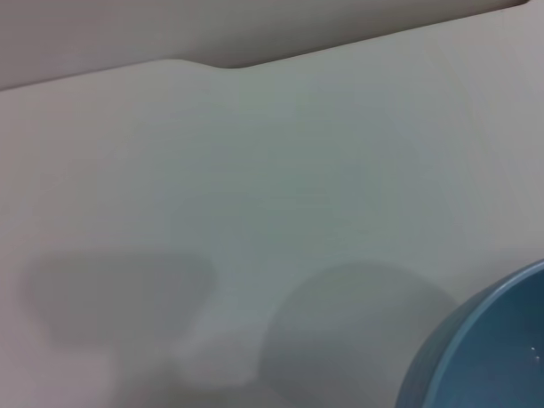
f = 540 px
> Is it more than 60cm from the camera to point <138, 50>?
No.
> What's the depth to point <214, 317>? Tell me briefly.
Estimated at 30.9cm.
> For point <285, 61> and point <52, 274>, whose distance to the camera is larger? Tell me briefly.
Looks like point <285, 61>.
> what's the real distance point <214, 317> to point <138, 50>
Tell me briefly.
About 19.9cm.
